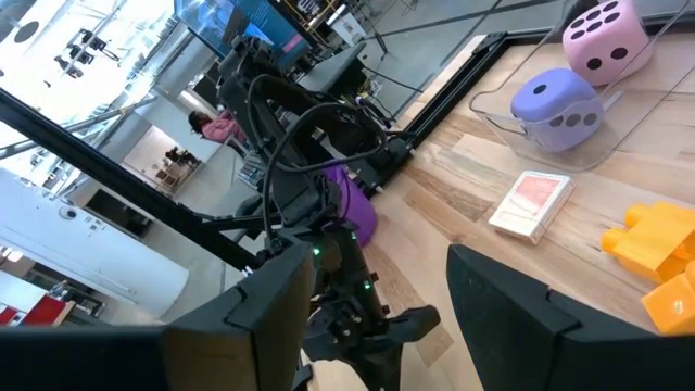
<question>Let's figure out how wide the flat pink-white card pack is.</question>
<answer>About 6.9 cm</answer>
<question>Which of the two, the wooden table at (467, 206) or the purple dotted die at (556, 106), is further from the camera?</question>
<answer>The wooden table</answer>
<question>How far does the camera sit from the pink dotted die at (605, 26)?</question>
<answer>About 44.5 cm</answer>
